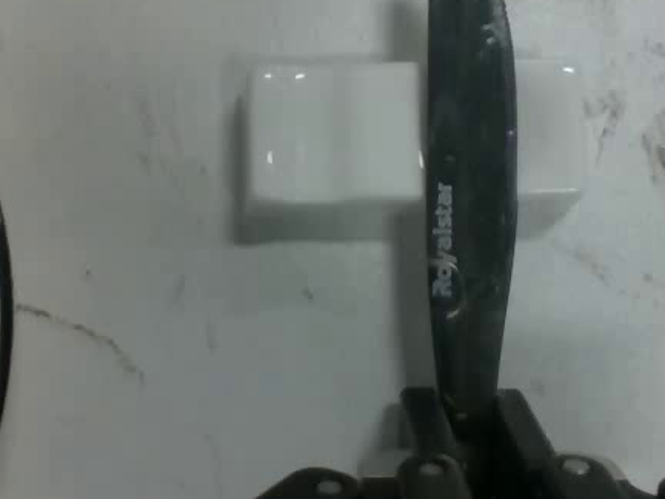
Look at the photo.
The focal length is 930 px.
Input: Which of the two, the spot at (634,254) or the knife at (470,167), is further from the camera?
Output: The spot at (634,254).
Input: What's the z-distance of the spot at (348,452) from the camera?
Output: 21.1 centimeters.
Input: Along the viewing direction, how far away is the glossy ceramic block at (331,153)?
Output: 20.1 centimeters.
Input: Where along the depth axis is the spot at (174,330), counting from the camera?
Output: 21.3 centimeters.
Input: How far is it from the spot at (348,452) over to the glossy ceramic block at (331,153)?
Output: 6.8 centimeters.
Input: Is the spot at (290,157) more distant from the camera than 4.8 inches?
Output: Yes.
